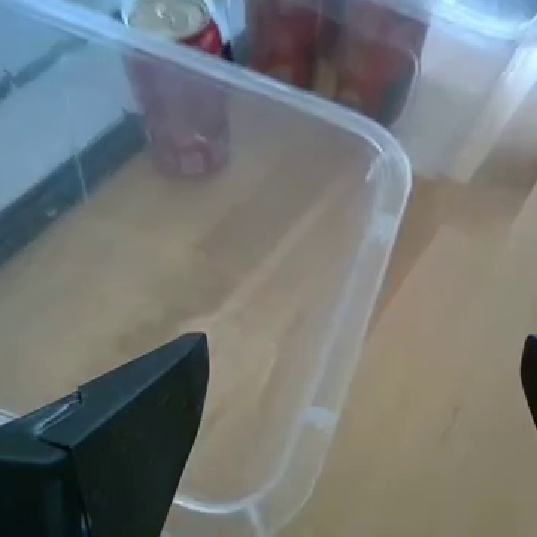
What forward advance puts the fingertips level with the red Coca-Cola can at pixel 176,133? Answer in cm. Approx. 26.5 centimeters.
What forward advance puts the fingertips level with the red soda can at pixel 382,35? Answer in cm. Approx. 26.7 centimeters.
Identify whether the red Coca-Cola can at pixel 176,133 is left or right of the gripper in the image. Left.
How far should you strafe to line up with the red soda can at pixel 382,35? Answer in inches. Right by 1.6 inches.
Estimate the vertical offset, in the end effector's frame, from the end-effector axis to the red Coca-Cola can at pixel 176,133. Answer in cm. Up by 3.2 centimeters.
